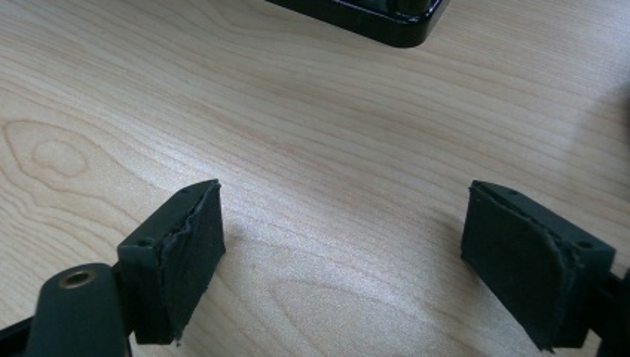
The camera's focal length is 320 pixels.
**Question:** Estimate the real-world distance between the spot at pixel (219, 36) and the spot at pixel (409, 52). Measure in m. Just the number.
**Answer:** 0.088

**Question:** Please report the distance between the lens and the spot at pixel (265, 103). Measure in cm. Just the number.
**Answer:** 13.0

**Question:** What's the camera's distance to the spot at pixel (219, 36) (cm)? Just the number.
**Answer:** 15.1

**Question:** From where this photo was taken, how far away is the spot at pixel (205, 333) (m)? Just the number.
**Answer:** 0.089

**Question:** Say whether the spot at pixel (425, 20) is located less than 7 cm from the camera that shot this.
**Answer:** No.

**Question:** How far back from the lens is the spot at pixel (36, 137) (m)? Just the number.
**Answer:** 0.124

